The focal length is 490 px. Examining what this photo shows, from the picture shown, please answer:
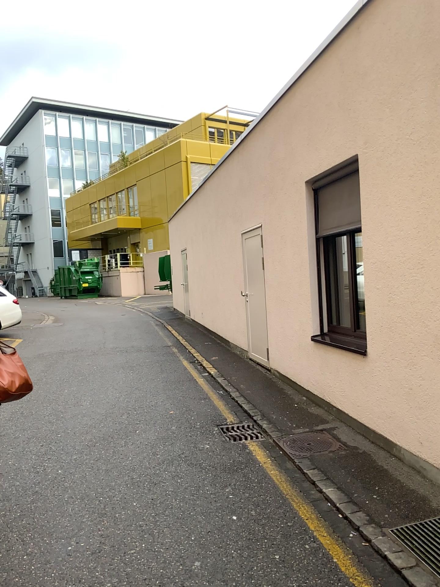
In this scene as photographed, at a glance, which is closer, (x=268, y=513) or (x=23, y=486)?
(x=268, y=513)

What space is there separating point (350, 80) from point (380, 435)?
306 cm

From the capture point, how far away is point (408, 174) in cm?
346

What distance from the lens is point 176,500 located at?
11.1 feet

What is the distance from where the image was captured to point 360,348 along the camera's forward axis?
170 inches

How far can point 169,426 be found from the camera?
4988mm

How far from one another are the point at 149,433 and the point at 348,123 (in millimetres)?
3436

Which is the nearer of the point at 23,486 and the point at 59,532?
the point at 59,532

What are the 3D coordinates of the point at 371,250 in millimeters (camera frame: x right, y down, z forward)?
(1261, -307, 4035)

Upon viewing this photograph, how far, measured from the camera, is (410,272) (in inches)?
139

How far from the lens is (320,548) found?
2.79m

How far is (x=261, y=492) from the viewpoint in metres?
3.46

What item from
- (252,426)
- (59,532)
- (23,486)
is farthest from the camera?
(252,426)

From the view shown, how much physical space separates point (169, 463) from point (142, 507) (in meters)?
0.77

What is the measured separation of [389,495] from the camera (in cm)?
329

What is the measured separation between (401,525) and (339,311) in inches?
90.0

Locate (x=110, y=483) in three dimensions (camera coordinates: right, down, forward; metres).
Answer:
(-0.81, 1.46, 3.62)

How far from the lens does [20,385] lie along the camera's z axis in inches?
129

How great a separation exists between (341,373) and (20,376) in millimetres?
2925

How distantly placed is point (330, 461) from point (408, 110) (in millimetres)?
2711

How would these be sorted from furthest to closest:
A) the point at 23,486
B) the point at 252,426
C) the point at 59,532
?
the point at 252,426, the point at 23,486, the point at 59,532

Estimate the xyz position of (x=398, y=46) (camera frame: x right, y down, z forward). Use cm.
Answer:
(128, -172, 348)
